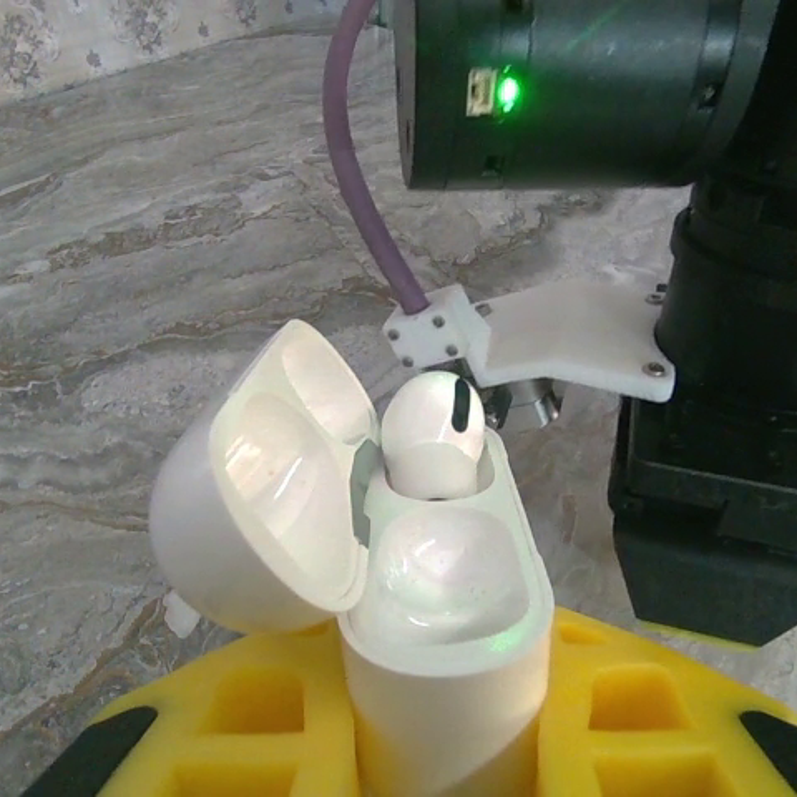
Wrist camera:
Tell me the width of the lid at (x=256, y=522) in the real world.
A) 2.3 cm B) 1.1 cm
A) 2.3 cm
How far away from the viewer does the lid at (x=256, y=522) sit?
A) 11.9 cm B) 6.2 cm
B) 6.2 cm
